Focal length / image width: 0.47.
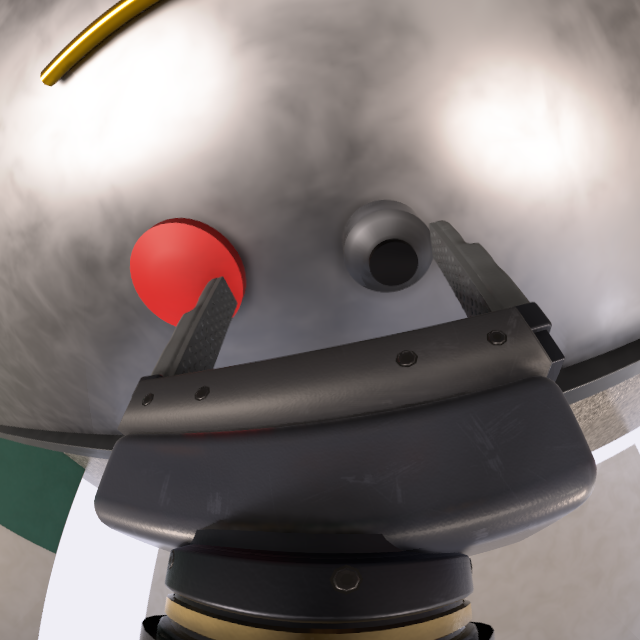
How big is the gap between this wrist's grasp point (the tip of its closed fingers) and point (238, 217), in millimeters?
63

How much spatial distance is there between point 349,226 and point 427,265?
50 mm

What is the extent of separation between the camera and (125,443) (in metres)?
0.063

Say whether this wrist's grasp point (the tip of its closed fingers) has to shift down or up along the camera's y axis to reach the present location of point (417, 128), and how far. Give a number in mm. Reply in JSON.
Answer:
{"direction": "up", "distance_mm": 74}

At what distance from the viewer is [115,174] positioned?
0.480ft

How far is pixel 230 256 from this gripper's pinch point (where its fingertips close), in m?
0.062

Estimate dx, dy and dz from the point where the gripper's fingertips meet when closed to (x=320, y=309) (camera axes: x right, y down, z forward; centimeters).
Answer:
(-0.3, 2.1, 5.7)

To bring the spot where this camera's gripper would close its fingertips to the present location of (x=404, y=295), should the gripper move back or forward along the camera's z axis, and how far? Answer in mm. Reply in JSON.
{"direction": "forward", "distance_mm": 47}

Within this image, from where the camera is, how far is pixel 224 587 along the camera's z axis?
0.090ft

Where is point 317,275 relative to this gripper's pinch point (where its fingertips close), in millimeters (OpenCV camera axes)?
(-5, 0, 40)

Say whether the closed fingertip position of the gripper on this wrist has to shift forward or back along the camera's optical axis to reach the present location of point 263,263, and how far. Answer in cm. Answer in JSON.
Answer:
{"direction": "forward", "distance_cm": 3.5}

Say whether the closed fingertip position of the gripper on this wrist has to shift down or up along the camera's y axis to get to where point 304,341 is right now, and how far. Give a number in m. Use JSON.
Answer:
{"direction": "down", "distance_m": 0.045}

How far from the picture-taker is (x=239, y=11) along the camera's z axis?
92 millimetres

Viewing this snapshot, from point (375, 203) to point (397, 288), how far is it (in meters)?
0.051

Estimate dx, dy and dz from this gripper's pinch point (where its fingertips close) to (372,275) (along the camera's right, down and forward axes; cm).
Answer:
(2.5, 0.5, 0.2)

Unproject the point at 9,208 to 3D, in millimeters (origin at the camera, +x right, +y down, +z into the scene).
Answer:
(-271, -97, 148)

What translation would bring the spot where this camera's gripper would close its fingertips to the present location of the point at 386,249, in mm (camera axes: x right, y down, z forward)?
(30, -7, -7)

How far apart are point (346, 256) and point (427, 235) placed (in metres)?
0.046

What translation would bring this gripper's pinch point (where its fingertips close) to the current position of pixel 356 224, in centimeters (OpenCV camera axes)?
(1.6, -2.1, -0.2)

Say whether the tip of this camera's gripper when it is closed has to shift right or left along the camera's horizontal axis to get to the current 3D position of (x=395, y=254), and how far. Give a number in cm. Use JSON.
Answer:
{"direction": "right", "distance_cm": 3.5}
